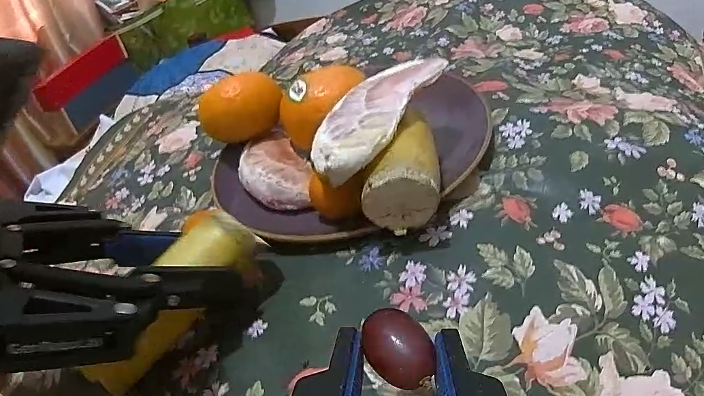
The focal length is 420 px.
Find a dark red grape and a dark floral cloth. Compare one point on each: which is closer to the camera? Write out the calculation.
Dark red grape: pixel (398, 347), depth ≈ 10.8 cm
Dark floral cloth: pixel (643, 197), depth ≈ 21.5 cm
Comparison: 10.8 < 21.5
Closer to the camera: dark red grape
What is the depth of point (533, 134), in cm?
26.2
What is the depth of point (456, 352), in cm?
10.2
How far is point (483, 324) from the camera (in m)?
0.17
